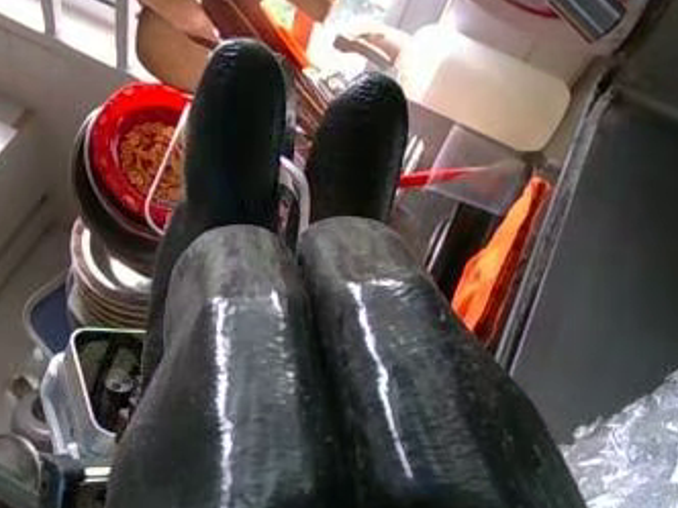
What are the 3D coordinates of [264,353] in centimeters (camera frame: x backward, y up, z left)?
(-6.4, -0.8, 0.6)

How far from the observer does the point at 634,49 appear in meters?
0.576

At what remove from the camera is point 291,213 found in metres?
0.138

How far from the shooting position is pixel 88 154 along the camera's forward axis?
28.3cm

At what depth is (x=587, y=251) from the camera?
0.625m

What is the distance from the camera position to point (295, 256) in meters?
0.097

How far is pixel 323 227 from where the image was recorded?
98 millimetres

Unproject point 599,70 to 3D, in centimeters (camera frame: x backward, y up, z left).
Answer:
(-60.0, 12.7, -17.8)

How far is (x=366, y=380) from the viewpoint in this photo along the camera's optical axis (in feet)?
0.213

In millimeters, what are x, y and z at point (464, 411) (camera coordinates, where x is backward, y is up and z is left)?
(-62, -12, -9)

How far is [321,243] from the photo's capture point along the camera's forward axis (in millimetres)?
90

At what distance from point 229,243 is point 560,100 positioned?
525 mm

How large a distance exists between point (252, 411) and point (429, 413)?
0.013 metres

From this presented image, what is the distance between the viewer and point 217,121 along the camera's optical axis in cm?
12.6
